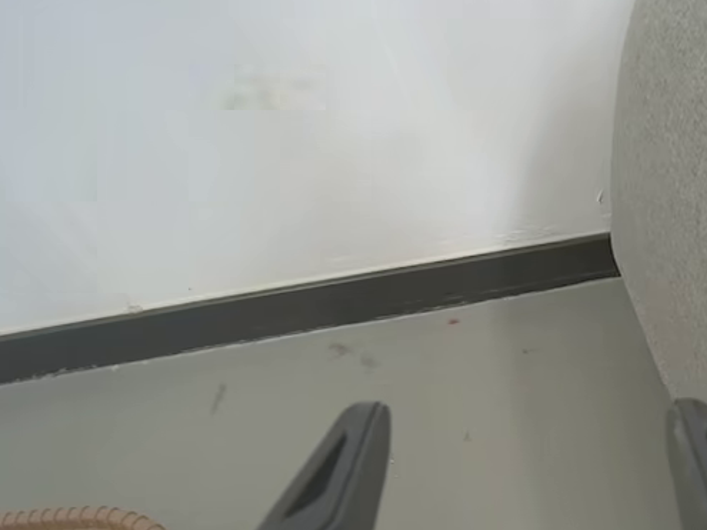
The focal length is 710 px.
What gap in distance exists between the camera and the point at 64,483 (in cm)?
60.6

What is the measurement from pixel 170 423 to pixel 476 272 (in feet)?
0.936

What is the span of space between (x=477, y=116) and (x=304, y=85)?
0.118 meters

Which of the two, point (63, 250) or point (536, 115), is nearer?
point (536, 115)

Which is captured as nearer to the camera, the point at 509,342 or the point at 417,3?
the point at 417,3

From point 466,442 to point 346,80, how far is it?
269mm

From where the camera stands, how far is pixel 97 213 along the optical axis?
1.977ft

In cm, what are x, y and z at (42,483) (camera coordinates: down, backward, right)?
(17.6, -61.1, -24.5)

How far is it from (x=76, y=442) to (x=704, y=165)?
552 mm

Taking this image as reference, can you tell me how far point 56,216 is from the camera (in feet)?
1.985

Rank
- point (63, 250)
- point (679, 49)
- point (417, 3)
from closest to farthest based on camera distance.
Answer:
point (679, 49), point (417, 3), point (63, 250)

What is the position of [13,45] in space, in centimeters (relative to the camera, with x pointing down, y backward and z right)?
(-13.1, -52.4, -20.2)

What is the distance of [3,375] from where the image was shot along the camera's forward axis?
0.707m

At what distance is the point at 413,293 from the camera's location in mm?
624

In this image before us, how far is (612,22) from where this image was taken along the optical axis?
1.543 feet

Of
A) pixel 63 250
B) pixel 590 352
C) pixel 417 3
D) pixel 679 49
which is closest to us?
pixel 679 49

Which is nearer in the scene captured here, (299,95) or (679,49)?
(679,49)

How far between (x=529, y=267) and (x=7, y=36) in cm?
38.5

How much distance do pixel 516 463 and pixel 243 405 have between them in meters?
0.242

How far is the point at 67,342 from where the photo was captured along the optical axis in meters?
0.681

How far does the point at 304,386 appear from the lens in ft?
2.002

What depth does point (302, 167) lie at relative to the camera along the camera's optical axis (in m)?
0.563

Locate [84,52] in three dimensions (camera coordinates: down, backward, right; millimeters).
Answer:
(-129, -523, -161)
